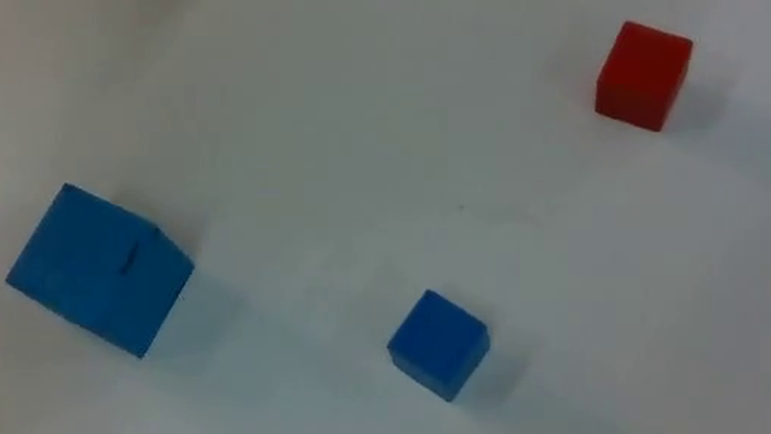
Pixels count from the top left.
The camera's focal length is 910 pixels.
Prompt: how wide would u say the red cube located at (642, 72) is
Report lengths in inches.
Response: 1.3 inches wide.

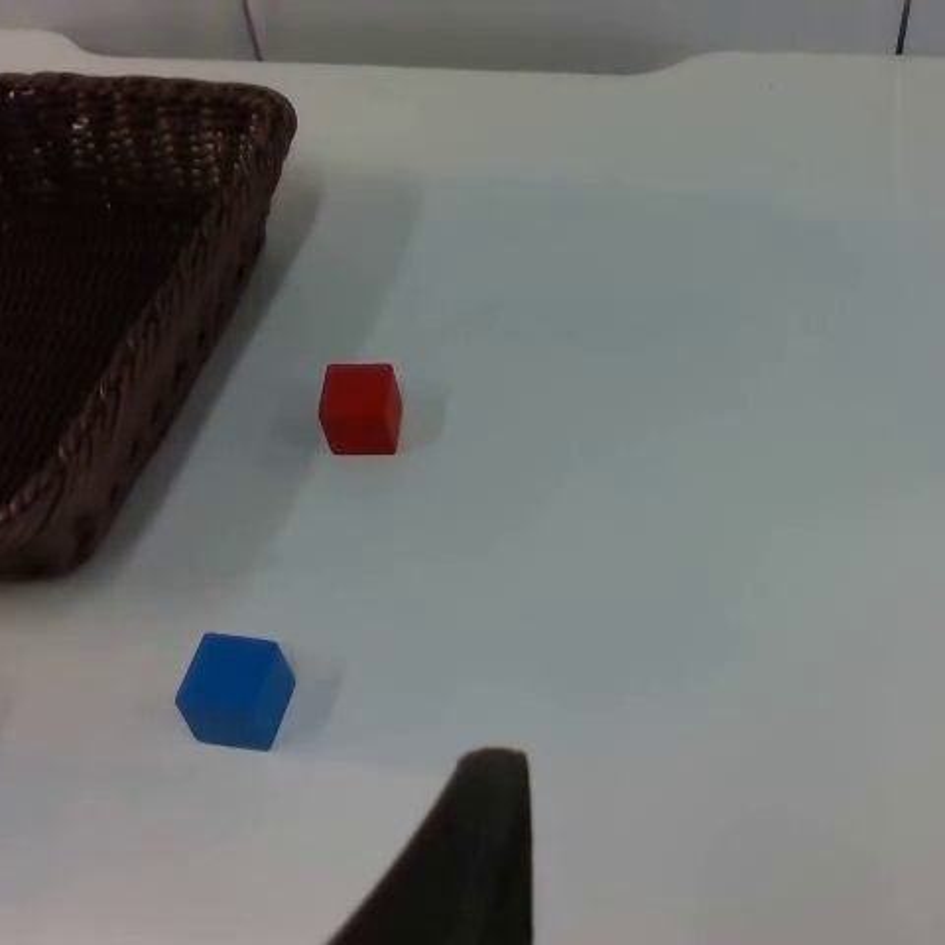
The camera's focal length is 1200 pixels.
Prompt: how wide would u say the small red cube located at (359, 406) is
Report lengths in inches.
Response: 1.4 inches wide.

